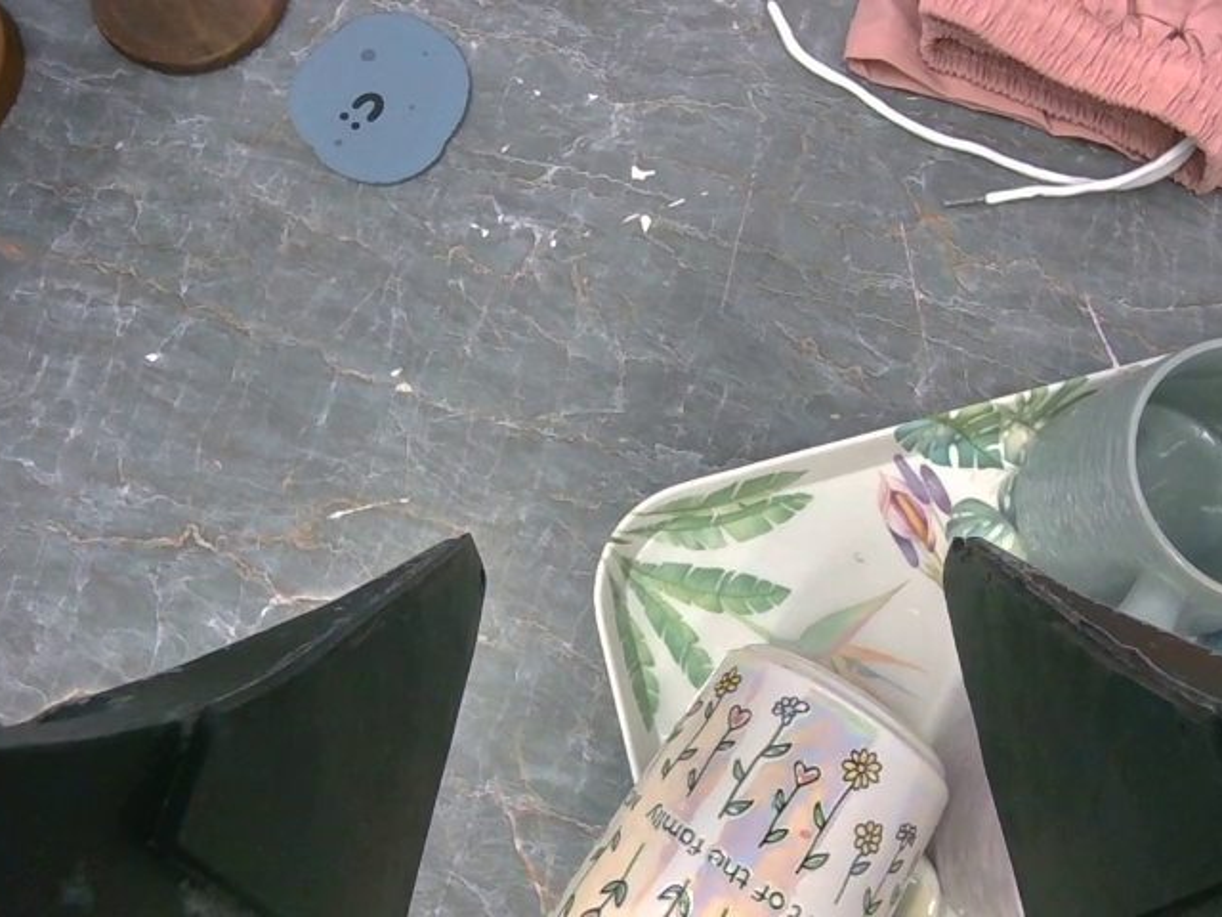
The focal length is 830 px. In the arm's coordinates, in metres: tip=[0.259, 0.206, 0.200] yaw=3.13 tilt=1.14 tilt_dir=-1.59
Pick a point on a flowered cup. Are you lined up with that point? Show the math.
Flowered cup: pixel (774, 803)
Going straight down, the gripper lands at: (703, 618)
Offset right in the image ≈ 0.020 m
Offset up in the image ≈ -0.057 m
Image right, in the arm's axes = (cos(yaw), sin(yaw)) = (cos(3.13), sin(3.13)) = (-1.000, 0.012)
Image up, in the arm's axes = (-sin(yaw), cos(yaw)) = (-0.012, -1.000)
Move = offset right · image right + offset up · image up = 0.020 · (-1.000, 0.012) + (-0.057) · (-0.012, -1.000) = (-0.019, 0.057) m
New position = tip + move = (0.259, 0.206) + (-0.019, 0.057) = (0.240, 0.263) m
Distance to move = √((-0.019)² + 0.057²) = 0.060 m
Lined up (within 0.02 m)? 0.060 ≥ 0.02, so no
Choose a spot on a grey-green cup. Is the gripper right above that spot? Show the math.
Grey-green cup: pixel (1213, 478)
Going straight down, the gripper lands at: (703, 618)
Offset right in the image ≈ 0.206 m
Offset up in the image ≈ 0.054 m
Image right, in the arm's axes = (cos(yaw), sin(yaw)) = (cos(3.13), sin(3.13)) = (-1.000, 0.012)
Image up, in the arm's axes = (-sin(yaw), cos(yaw)) = (-0.012, -1.000)
Move = offset right · image right + offset up · image up = 0.206 · (-1.000, 0.012) + 0.054 · (-0.012, -1.000) = (-0.207, -0.052) m
New position = tip + move = (0.259, 0.206) + (-0.207, -0.052) = (0.052, 0.154) m
Distance to move = √((-0.207)² + (-0.052)²) = 0.213 m
Lined up (within 0.02 m)? 0.213 ≥ 0.02, so no
